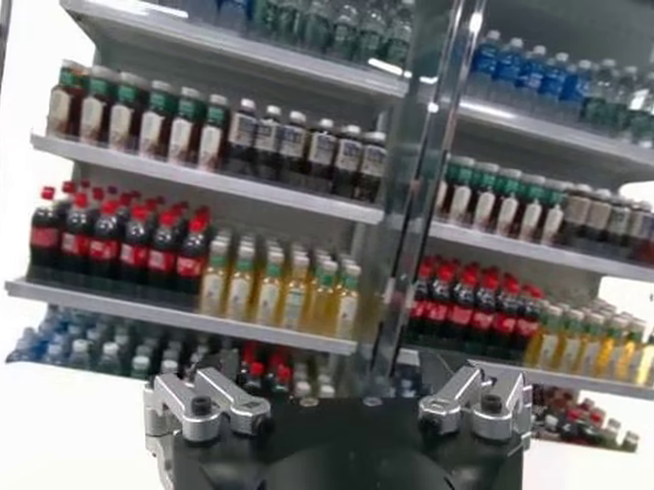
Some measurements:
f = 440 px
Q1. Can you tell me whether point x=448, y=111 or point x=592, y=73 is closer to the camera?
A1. point x=448, y=111

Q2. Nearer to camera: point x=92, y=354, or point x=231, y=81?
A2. point x=92, y=354

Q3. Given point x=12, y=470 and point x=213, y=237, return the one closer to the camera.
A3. point x=12, y=470

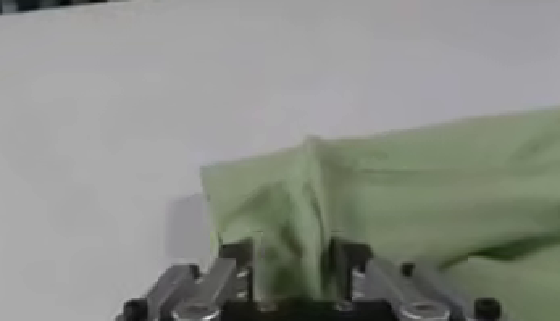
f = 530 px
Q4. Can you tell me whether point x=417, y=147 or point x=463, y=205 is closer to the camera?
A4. point x=463, y=205

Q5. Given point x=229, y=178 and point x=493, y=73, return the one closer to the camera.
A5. point x=229, y=178

